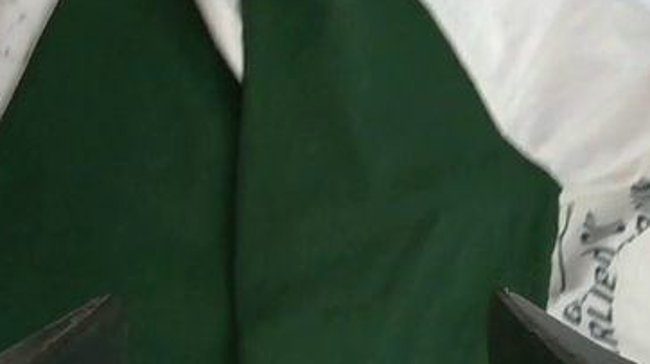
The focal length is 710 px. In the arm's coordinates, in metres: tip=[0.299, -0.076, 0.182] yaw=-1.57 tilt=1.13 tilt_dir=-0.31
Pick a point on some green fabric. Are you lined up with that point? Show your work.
Green fabric: pixel (306, 232)
Spot straight below the gripper: (80, 323)
Error right in the picture ≈ 0.100 m
Error up in the picture ≈ 0.044 m
Picture right, in the arm's axes = (cos(yaw), sin(yaw)) = (cos(-1.57), sin(-1.57)) = (0.001, -1.000)
Picture up, in the arm's axes = (-sin(yaw), cos(yaw)) = (1.000, 0.001)
Move = error right × picture right + error up × picture up = 0.100 × (0.001, -1.000) + 0.044 × (1.000, 0.001) = (0.044, -0.100) m
New position = tip + move = (0.299, -0.076) + (0.044, -0.100) = (0.343, -0.176) m
Distance to move = √(0.044² + (-0.100)²) = 0.109 m
Lined up (within 0.02 m)? 0.109 ≥ 0.02, so no
